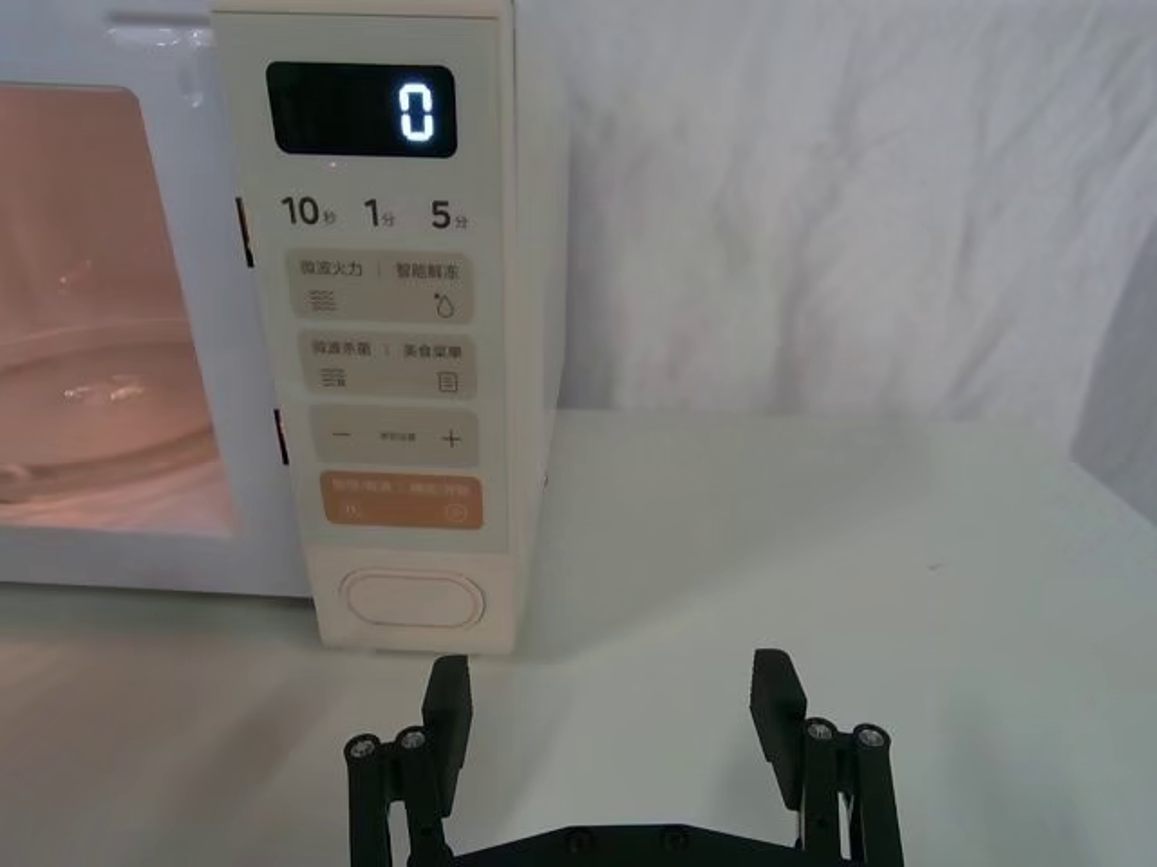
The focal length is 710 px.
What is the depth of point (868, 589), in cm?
36.2
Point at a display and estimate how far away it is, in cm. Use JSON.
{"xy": [413, 112], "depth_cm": 20.0}
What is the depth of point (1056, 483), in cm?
46.9
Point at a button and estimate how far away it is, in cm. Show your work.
Position in the image: (413, 602)
Endpoints: (340, 593), (482, 604)
Apparent span = √((482 − 340)² + (604 − 593)²) = 142 px
Real span ≈ 5.7 cm
Distance from the camera = focal length × real span / apparent span = 710 × 5.7 / 142 = 28.5 cm
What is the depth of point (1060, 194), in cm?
54.8
